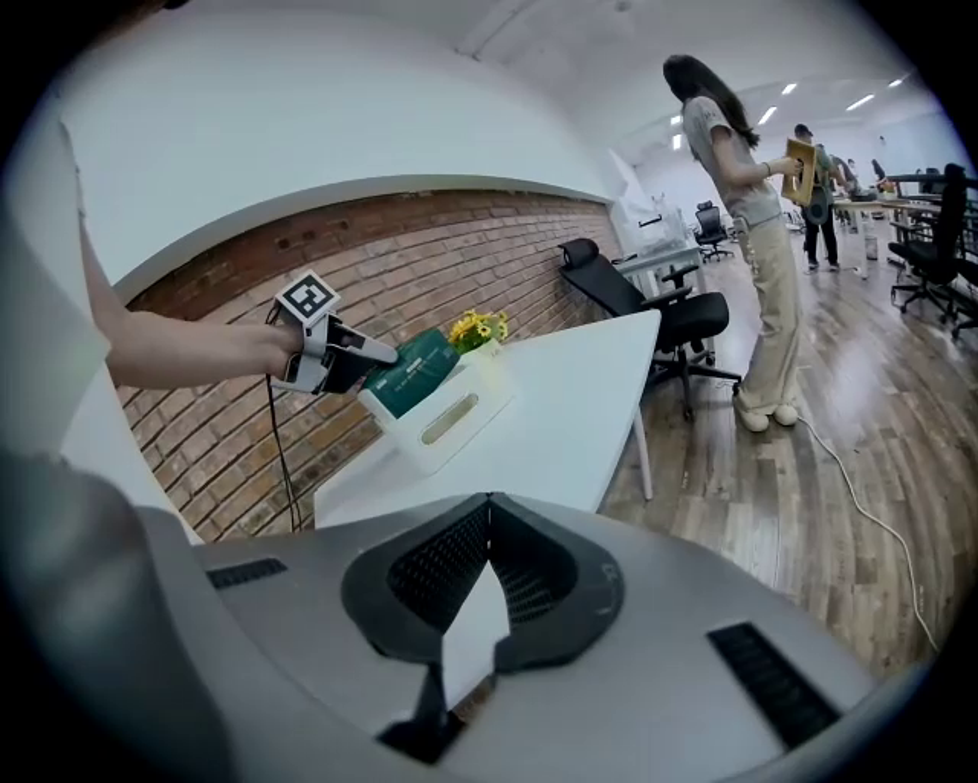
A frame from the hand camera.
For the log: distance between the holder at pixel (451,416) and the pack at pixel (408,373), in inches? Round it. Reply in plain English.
Measured in 3D, the distance from the holder at pixel (451,416) to the pack at pixel (408,373) is 4 inches.
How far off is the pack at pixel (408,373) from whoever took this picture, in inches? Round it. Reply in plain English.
The pack at pixel (408,373) lies at roughly 13 inches from the camera.
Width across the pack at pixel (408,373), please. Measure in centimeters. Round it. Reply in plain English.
The width of the pack at pixel (408,373) is 7 centimeters.
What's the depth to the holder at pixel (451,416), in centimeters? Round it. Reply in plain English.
The depth of the holder at pixel (451,416) is 36 centimeters.
